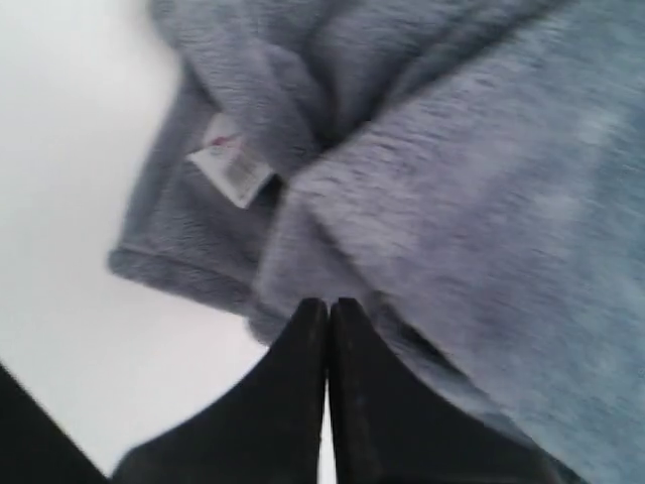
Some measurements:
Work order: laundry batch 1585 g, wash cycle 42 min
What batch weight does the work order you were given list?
The work order lists a batch weight of 1585 g.
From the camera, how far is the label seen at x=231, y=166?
around 22.7cm
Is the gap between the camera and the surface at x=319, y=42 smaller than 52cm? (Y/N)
Y
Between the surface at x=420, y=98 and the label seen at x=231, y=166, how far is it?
around 12.4cm
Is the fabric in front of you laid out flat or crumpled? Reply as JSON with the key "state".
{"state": "crumpled"}
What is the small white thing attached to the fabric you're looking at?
A fabric tag
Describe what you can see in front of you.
A soft grey-blue cloth with a small white tag lies in loose folds on a plain white surface. The dark tips of the gripper reach in from the bottom of the view, and another dark shape shows in the lower left corner.
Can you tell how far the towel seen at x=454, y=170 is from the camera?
around 11.9cm
